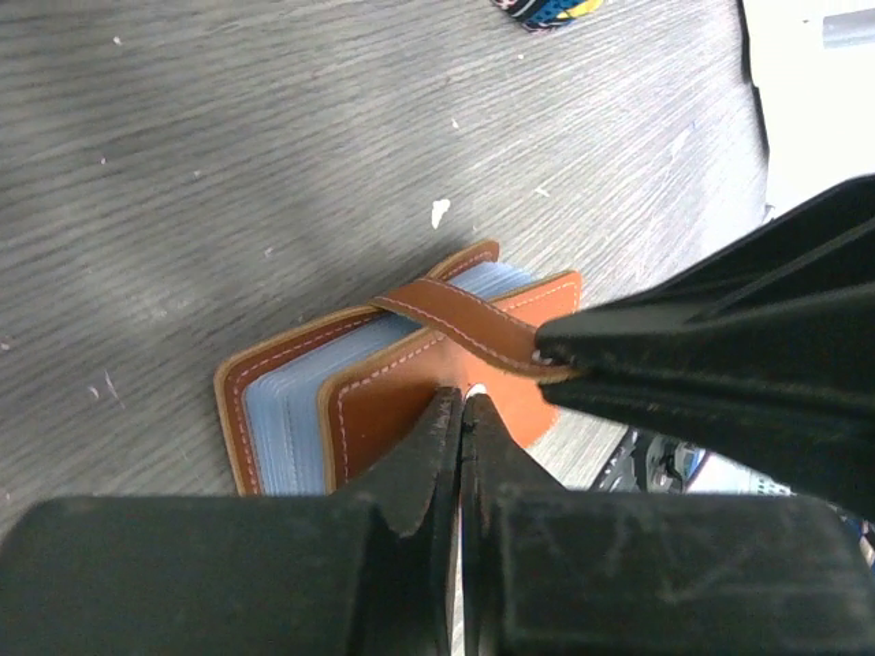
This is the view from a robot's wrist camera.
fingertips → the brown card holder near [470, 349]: 2.1 cm
